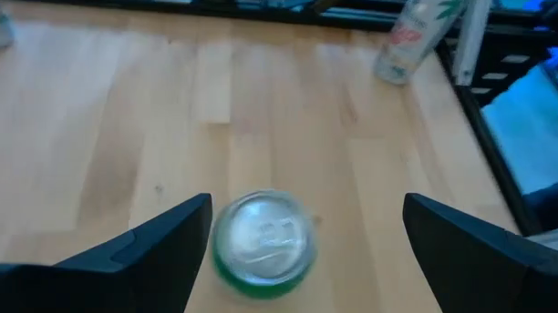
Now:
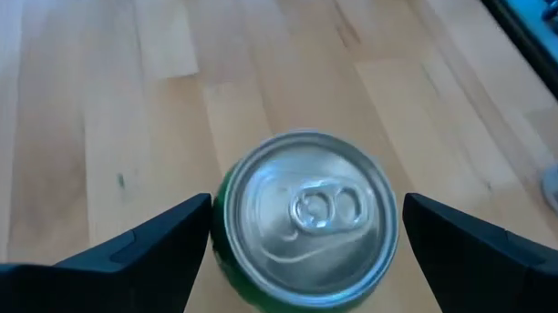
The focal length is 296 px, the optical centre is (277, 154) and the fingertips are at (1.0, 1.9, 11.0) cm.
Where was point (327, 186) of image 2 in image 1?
[276, 223]
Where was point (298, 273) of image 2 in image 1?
[257, 267]
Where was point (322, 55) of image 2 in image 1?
[323, 127]
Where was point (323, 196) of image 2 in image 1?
[273, 227]
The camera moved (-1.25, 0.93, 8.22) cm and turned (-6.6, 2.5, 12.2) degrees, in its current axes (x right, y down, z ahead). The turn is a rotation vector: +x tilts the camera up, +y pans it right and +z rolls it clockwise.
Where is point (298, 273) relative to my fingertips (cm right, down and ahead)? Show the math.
Match in image 1: (257, 267)
Lens distortion: small
Corrected for the turn = (257, 267) rotated by (6.6, -2.5, -12.2) degrees = (265, 233)
Parallax in y = 233 - 273 = -40 px
Pixels from centre = 233 - 154 = 79 px
Depth = (focal length · move down - pixels from centre · move ahead) / parallax = (296 · 0.93 - 79 · 8.22) / (-40) = (275.28 - 649.38) / (-40) = -374.1 / (-40) = 9.4 cm
Right of the camera = (x - centre x) · depth / focal length = (298 - 277) · 9.4 / 296 = 0.7 cm
Down from the camera = (y - centre y) · depth / focal length = (273 - 154) · 9.4 / 296 = 3.8 cm
From the fingertips = (right, down, depth) - fingertips = (0.7, 3.8, 9.4) - (1.0, 1.9, 11.0) = (-0.3, 1.9, -1.6) cm
Between the fingers? maybe
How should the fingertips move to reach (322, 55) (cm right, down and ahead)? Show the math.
Match in image 1: (323, 127)
Lens distortion: small
Corrected for the turn = (323, 127) rotated by (6.6, -2.5, -12.2) degrees = (300, 85)
Parallax in y = 85 - 55 = 30 px
Pixels from centre = 85 - 154 = -69 px
Depth = (focal length · move down - pixels from centre · move ahead) / parallax = (296 · 0.93 - (-69) · 8.22) / 30 = (275.28 - (-567.18)) / 30 = 842.46 / 30 = 28.1 cm
Right of the camera = (x - centre x) · depth / focal length = (322 - 277) · 28.1 / 296 = 4.3 cm
Down from the camera = (y - centre y) · depth / focal length = (55 - 154) · 28.1 / 296 = -9.4 cm
From the fingertips = (right, down, depth) - fingertips = (4.3, -9.4, 28.1) - (1.0, 1.9, 11.0) = (3.3, -11.3, 17.1) cm
Between the fingers? no
